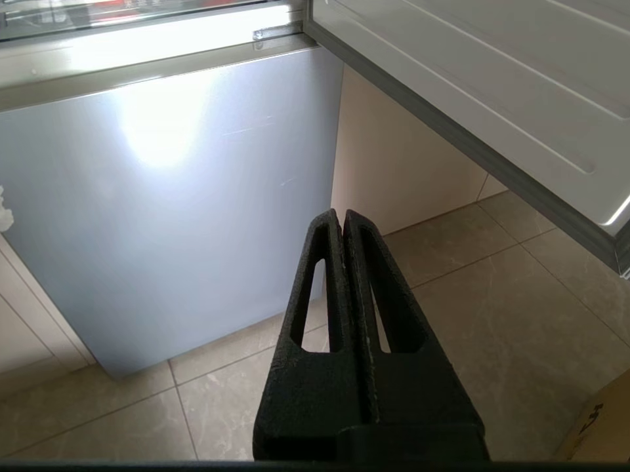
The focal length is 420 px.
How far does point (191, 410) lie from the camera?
104.9 centimetres

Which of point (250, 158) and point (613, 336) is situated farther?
point (613, 336)

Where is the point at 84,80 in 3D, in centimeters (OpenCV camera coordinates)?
(-33.3, -22.4, 59.9)

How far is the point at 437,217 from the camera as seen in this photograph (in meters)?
1.508

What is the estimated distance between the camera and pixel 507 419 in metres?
1.083

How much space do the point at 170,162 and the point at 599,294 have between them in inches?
53.32

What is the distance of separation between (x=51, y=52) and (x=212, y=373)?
0.827 m

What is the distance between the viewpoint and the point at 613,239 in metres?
0.388

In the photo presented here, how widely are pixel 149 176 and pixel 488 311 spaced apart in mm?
1038

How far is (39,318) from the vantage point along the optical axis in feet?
2.941

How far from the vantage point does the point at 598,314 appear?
1.307m

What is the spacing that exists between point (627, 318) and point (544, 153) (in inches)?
47.77

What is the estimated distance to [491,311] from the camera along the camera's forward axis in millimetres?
1281

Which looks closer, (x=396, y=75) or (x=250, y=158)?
(x=396, y=75)

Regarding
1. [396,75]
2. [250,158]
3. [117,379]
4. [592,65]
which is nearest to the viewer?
[592,65]

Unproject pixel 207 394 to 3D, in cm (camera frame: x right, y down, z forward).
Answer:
(-27.7, 40.9, 107.6)

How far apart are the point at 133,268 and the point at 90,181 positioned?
227mm

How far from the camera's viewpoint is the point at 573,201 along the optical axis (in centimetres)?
40.2

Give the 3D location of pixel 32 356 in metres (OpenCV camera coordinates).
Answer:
(-0.664, 0.285, 0.969)

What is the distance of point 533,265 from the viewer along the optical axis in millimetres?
1402

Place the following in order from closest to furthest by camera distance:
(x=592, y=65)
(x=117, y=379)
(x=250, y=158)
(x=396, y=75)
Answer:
1. (x=592, y=65)
2. (x=396, y=75)
3. (x=250, y=158)
4. (x=117, y=379)

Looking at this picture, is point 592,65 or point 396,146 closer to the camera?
point 592,65

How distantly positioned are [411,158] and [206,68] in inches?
25.83
